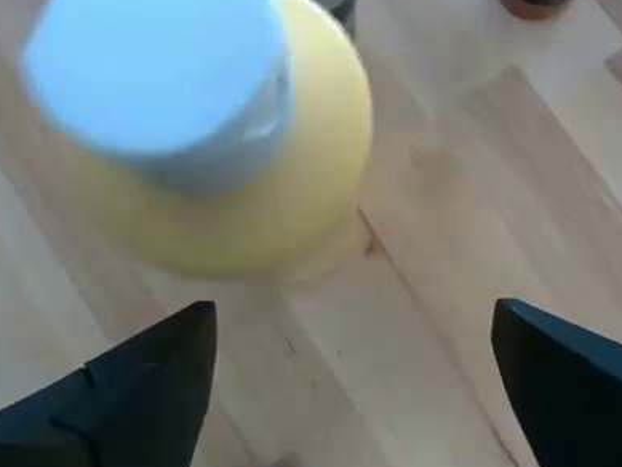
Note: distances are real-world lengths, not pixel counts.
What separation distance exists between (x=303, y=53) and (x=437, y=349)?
6.18 inches

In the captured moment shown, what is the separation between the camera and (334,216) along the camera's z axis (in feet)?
0.274

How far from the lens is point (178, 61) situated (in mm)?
55

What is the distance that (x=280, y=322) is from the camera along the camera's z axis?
212 millimetres

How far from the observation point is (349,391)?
0.208 metres

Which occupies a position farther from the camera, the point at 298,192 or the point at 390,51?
the point at 390,51

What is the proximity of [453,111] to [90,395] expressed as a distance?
0.187 meters

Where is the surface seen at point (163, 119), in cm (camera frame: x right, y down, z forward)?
(-1.5, -1.2, 5.4)

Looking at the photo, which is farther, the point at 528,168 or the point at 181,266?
the point at 528,168

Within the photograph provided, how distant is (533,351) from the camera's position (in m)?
0.090

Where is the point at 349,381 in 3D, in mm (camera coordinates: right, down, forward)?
(15, 59, 208)

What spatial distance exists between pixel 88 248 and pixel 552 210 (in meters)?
0.193

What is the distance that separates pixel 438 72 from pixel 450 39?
0.015 metres

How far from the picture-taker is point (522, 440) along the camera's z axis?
0.660 feet

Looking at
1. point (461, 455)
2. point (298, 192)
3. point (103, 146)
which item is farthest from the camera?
point (461, 455)

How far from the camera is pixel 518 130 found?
0.212 metres

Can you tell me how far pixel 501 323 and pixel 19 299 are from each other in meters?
0.200

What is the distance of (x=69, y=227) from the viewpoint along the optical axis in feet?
0.730

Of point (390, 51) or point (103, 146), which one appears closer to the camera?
point (103, 146)

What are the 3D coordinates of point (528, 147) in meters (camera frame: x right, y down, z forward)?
(0.089, -0.035, 0.211)

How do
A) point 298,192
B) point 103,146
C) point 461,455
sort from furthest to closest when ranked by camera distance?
point 461,455
point 298,192
point 103,146

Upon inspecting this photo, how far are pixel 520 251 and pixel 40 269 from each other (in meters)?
0.200

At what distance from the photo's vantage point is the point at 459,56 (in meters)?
0.217
